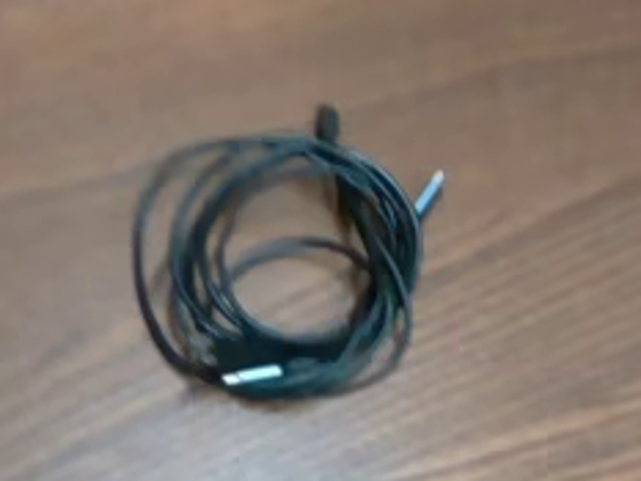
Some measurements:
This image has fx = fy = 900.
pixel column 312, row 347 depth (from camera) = 440 mm.
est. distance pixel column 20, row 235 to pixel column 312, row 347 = 168 mm.
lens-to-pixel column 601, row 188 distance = 563 mm.
